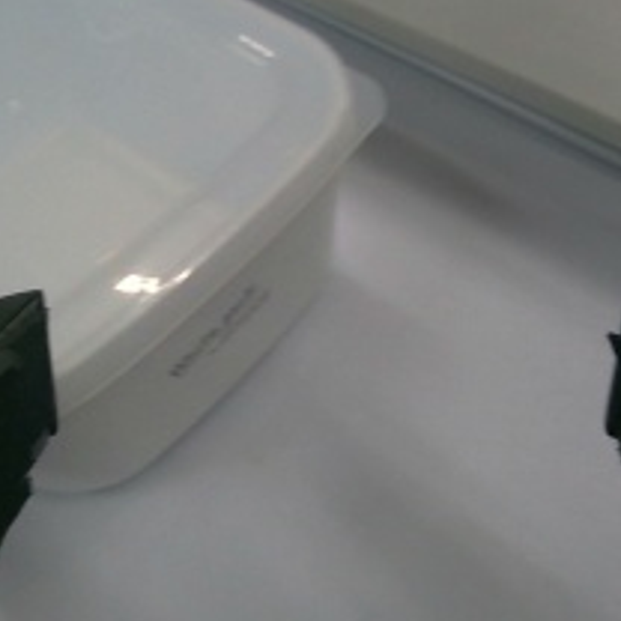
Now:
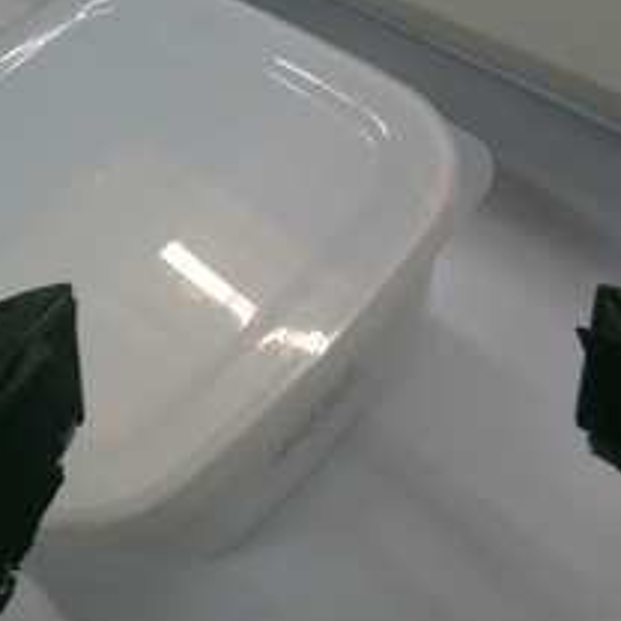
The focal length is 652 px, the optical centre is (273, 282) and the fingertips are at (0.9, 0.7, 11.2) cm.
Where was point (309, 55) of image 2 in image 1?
[212, 2]
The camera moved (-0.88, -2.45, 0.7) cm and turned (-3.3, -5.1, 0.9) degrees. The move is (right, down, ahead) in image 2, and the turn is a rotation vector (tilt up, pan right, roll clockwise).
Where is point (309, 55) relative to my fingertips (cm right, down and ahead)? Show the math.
Same point in image 1: (212, 2)
Lens distortion: small
Corrected for the turn = (212, 2) rotated by (3.3, 5.1, -0.9) degrees = (265, -42)
Disparity in y = -42 - 55 = -97 px
Pixels from centre = -42 - 282 = -324 px
Depth = (focal length × move down - pixels from centre × move ahead) / disparity = (652 × (-2.45) - (-324) × 0.7) / (-97) = (-1597.4 - (-226.8)) / (-97) = -1370.6 / (-97) = 14.1 cm
Right of the camera = (x - centre x) × depth / focal length = (309 - 273) × 14.1 / 652 = 0.8 cm
Down from the camera = (y - centre y) × depth / focal length = (55 - 282) × 14.1 / 652 = -4.9 cm
Offset = (right, down, depth) - fingertips = (0.8, -4.9, 14.1) - (0.9, 0.7, 11.2) = (-0.1, -5.6, 2.9) cm
Between the fingers? no
